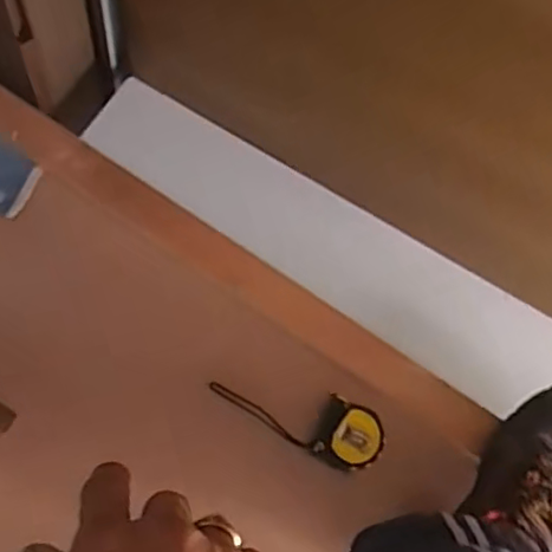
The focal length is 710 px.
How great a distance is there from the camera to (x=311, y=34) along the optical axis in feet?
2.470

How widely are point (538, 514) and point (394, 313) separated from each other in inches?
13.93

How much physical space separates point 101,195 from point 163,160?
150 mm

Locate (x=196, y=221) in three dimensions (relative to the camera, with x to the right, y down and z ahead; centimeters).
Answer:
(-9.4, -6.3, 82.0)

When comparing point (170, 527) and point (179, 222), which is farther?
point (179, 222)

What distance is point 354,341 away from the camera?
0.797m

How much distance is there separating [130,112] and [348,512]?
1.828ft

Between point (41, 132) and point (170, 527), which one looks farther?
point (41, 132)

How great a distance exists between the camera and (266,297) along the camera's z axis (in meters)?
0.805

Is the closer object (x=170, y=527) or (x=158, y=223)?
(x=170, y=527)

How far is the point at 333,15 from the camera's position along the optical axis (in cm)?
71.8

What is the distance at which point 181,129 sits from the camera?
918 mm

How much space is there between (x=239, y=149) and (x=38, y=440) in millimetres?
439

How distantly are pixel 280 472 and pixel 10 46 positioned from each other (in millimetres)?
642

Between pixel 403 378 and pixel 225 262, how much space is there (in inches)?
9.31

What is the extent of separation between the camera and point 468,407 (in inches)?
30.66

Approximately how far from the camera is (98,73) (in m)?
1.010

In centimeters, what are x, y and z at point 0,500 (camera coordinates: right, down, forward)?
(-29.7, 24.2, 72.4)

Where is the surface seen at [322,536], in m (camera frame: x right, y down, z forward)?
(0.046, 0.266, 0.719)

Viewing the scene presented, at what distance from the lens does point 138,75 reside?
880 mm

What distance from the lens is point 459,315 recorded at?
3.005 feet
